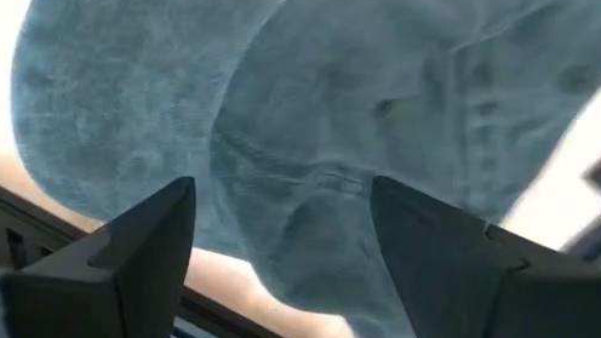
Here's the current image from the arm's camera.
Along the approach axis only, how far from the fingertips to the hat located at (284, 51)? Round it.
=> About 0.06 m along the axis.
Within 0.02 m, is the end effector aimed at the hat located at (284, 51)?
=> no
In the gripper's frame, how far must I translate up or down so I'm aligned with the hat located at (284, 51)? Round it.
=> Move the gripper 0.03 m up.
